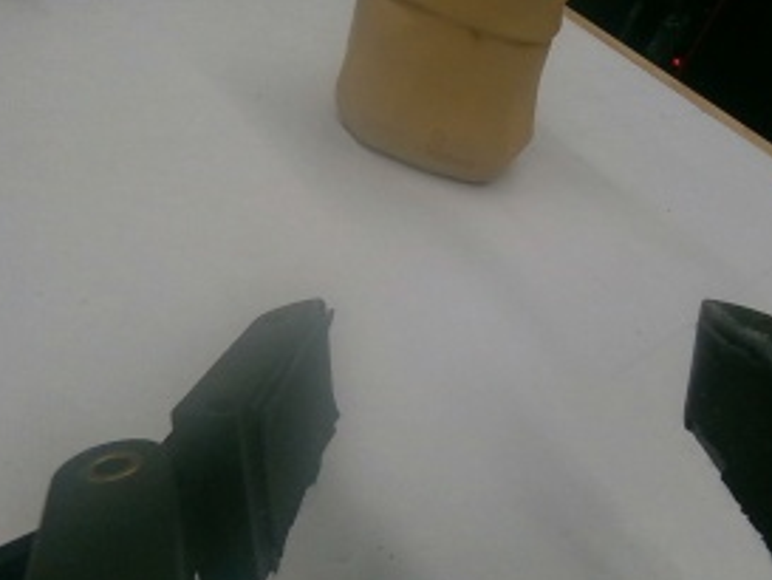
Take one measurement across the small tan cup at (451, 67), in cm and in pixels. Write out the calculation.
Actual size ~ 7.1 cm
Edge pixels: (349, 42), (536, 88)
Size in pixels = sqrt((536 - 349)**2 + (88 - 42)**2) = 193 px
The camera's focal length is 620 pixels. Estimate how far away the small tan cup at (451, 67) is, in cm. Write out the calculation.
Depth = focal length * actual size / size in pixels = 620 * 7.1 / 193 = 22.8 cm
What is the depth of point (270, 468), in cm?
7.2
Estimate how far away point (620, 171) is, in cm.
31.1
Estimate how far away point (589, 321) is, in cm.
21.4
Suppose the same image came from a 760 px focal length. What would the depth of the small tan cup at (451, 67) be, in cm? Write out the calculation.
Depth = focal length * actual size / size in pixels = 760 * 7.1 / 193 = 28.0 cm
